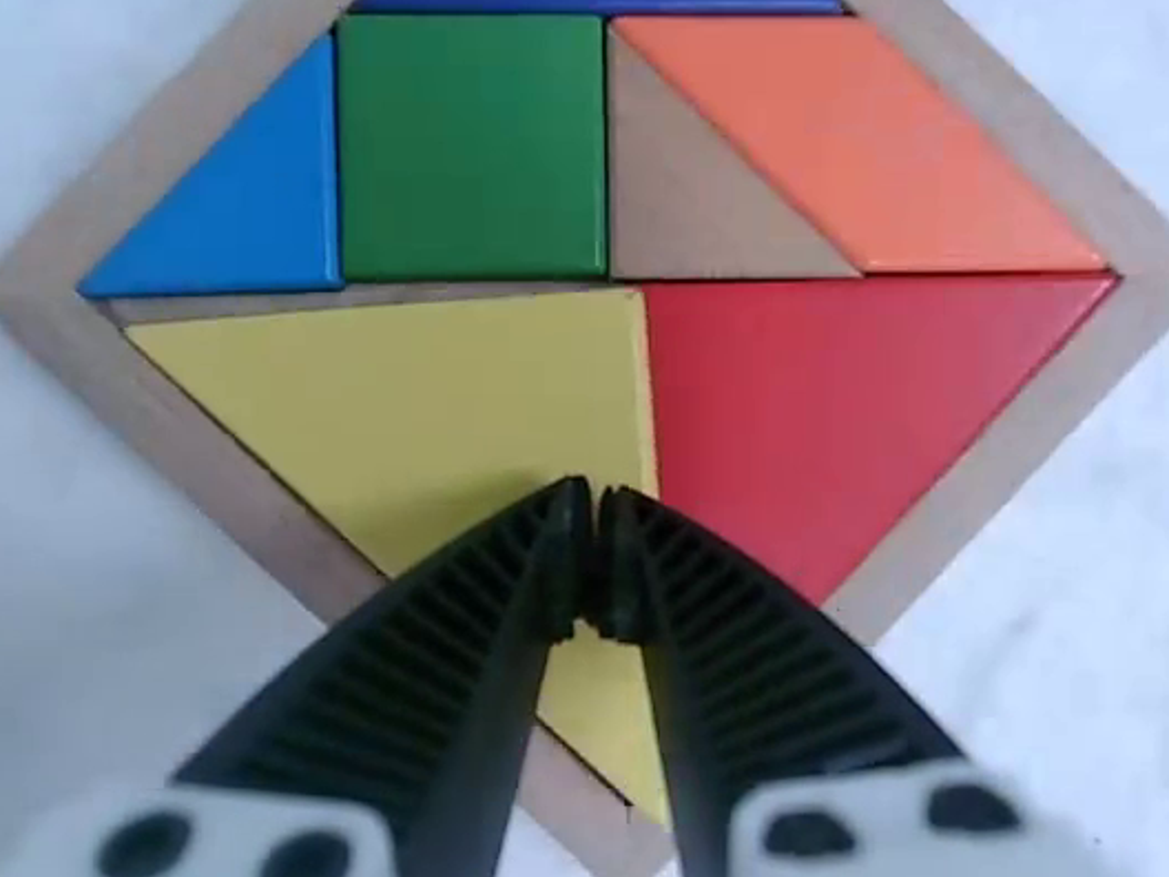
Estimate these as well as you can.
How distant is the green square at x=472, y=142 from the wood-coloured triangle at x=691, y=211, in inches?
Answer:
1.2in.
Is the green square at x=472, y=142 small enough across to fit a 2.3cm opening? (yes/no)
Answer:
No.
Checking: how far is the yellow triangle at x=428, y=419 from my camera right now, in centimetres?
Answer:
13.5cm.
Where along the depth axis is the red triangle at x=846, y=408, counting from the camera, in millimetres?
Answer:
138mm.
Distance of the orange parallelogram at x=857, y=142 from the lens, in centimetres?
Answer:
13.8cm.
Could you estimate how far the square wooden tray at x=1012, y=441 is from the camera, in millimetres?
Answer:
140mm.
